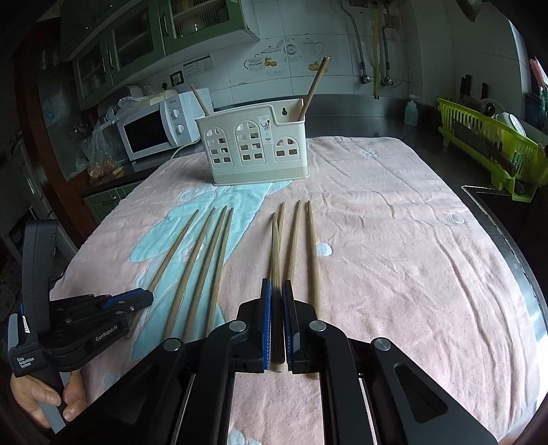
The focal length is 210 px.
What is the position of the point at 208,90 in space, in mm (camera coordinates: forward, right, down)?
(889, -343, -754)

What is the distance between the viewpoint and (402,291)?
176 mm

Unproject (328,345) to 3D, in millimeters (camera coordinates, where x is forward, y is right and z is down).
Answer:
(64, 19, 39)

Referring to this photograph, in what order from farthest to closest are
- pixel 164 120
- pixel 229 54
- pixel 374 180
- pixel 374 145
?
pixel 229 54, pixel 164 120, pixel 374 145, pixel 374 180

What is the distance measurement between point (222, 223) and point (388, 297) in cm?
23.9

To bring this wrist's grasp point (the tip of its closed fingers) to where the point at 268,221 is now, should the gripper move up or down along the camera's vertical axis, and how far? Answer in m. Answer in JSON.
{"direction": "up", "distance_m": 0.052}

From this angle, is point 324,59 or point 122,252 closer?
point 324,59

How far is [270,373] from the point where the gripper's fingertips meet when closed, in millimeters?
78

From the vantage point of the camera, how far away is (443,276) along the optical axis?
0.174 metres

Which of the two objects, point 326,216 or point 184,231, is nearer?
point 326,216

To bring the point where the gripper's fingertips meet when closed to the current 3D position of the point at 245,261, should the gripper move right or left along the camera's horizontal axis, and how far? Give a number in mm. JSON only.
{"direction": "left", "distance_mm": 34}

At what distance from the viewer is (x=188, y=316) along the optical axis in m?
0.194

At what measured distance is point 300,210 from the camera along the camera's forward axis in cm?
30.2

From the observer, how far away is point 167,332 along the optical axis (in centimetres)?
18.0

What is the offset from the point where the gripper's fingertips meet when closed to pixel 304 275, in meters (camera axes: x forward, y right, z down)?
(0.087, 0.032, 0.007)

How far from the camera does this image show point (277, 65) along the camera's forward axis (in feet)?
2.743

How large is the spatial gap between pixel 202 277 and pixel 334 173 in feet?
0.966

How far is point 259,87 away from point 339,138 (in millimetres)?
682

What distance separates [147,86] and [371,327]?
1.410m

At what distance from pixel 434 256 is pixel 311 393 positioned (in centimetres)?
20.2

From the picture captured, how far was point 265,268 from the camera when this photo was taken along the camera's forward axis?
0.232m

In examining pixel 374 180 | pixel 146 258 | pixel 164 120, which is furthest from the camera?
pixel 164 120

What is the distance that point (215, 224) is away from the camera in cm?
30.9

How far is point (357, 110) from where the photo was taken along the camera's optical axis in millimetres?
919

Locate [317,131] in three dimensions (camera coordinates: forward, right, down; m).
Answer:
(0.688, 0.159, -0.366)

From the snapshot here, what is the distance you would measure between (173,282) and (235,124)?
10.49 inches

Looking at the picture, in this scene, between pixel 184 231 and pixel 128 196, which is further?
pixel 128 196
